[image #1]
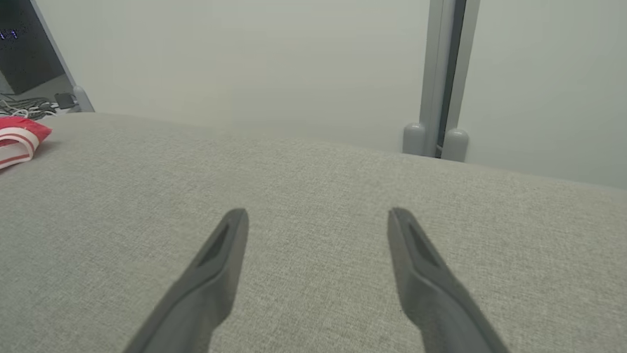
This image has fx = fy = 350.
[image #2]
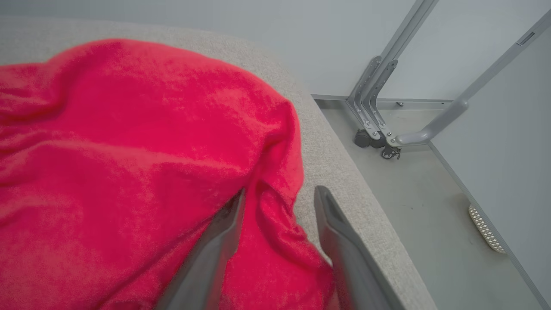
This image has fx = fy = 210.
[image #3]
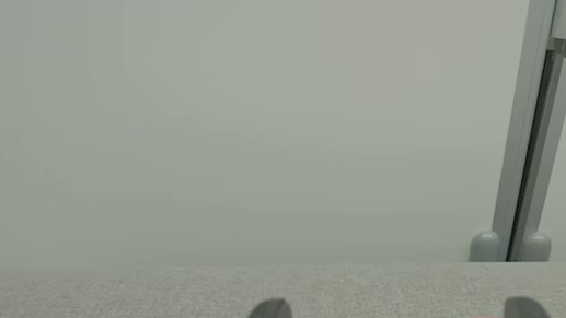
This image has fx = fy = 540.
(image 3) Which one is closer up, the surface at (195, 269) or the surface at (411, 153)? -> Looks like the surface at (195, 269).
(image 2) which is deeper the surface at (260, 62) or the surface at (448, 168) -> It would be the surface at (448, 168).
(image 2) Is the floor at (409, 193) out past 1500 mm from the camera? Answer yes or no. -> no
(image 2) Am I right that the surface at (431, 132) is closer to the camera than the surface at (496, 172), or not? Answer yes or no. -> no
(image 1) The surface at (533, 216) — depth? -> Roughly 243 mm from the viewpoint.
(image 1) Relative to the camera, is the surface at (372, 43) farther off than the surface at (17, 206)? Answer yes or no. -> yes
